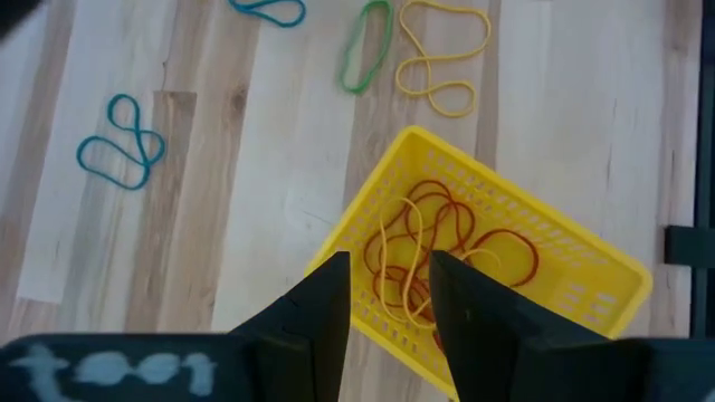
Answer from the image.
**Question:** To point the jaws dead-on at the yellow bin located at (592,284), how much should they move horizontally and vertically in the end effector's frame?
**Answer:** right: 129 mm, then down: 63 mm

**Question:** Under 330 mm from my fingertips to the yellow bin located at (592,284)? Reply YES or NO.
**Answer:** YES

